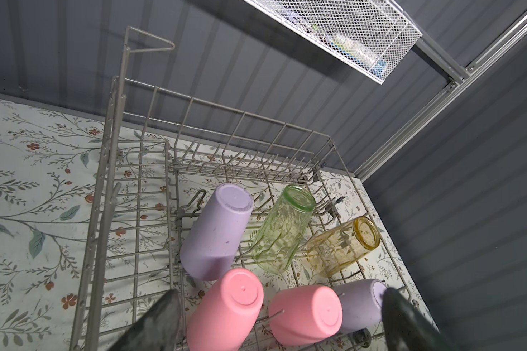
<question>If the two objects switched spots, which would shift left in the camera's view, the pink cup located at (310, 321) or the pink plastic tumbler located at (224, 317)?</question>
<answer>The pink cup</answer>
<question>Answer true or false: the pink plastic tumbler located at (224, 317) is to the left of the pink cup.</question>
<answer>True</answer>
<question>If you spun the picture half a turn, which of the pink cup or the lilac plastic tumbler located at (212, 241) would sit higher in the frame?</question>
<answer>The pink cup</answer>
<question>If rows were numbered upward starting from the bottom edge, which of the lilac plastic tumbler located at (212, 241) or the pink cup would be in a higher-numbered row?</question>
<answer>The lilac plastic tumbler</answer>
